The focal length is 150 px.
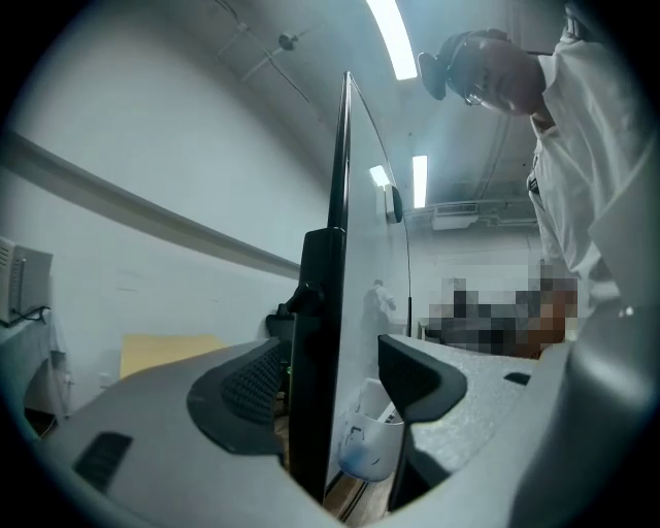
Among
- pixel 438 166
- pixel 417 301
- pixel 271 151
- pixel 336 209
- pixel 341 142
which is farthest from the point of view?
pixel 417 301

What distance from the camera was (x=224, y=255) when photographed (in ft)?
3.457

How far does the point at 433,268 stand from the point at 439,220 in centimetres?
119.4

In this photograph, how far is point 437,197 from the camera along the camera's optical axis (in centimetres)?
303.3

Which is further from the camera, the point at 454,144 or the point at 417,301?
the point at 417,301

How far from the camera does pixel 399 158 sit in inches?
88.51

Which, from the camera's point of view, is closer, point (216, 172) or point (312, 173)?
point (216, 172)

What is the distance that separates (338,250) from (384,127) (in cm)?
258.6

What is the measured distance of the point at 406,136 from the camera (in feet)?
6.067

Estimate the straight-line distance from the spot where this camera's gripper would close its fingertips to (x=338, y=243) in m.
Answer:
0.069

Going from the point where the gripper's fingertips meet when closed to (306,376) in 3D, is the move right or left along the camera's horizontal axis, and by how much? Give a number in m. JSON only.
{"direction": "left", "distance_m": 0.031}

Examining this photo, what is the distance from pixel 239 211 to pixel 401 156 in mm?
2555

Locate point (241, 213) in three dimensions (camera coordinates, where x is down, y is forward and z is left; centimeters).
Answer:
(-39.6, 117.2, 78.5)

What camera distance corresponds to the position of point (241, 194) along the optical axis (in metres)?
1.166

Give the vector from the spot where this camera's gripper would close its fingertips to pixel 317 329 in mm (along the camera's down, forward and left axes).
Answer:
(0, 5, 22)

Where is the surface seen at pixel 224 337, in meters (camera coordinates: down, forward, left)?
(0.594, 0.984, 0.854)

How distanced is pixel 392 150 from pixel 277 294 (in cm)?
266.3

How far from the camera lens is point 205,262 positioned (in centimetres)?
92.2

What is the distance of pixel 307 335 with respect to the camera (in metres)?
0.115

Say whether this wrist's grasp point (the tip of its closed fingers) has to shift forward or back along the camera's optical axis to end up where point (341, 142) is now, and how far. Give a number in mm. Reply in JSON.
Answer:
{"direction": "forward", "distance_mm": 89}

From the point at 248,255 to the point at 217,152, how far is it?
0.907 meters

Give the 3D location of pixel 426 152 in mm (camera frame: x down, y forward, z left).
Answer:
(-1789, 2039, -1496)

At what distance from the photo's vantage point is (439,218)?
2.973 meters

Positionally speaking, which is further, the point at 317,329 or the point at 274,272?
the point at 274,272

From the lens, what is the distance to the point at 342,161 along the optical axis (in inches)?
7.20

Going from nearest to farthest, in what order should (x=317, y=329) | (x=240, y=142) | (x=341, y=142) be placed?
(x=317, y=329) < (x=341, y=142) < (x=240, y=142)

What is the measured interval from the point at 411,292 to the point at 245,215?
12.246 ft
